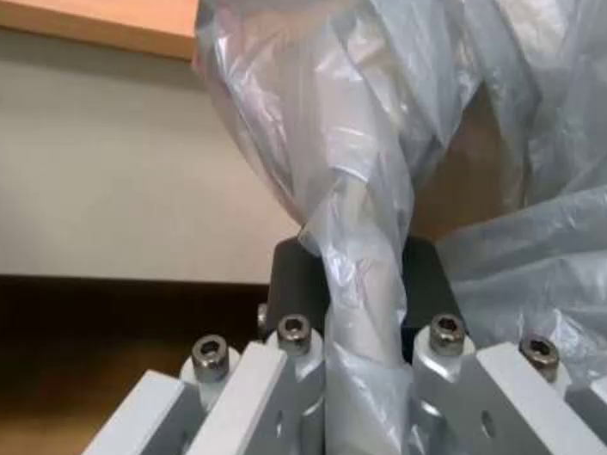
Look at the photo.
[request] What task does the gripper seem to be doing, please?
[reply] Gripping or lifting a translucent plastic bag
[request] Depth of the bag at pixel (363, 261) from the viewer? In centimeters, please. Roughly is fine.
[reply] about 10 cm
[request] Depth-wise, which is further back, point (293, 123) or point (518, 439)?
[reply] point (293, 123)
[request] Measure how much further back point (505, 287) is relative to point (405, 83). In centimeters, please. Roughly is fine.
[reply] about 4 cm
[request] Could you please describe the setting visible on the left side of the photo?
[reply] There is a plain off-white panel with a light wood-coloured edge above it and a dark brown area below it.
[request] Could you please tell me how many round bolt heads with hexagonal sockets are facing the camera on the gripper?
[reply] There are four bolt heads with hexagonal sockets facing the camera.
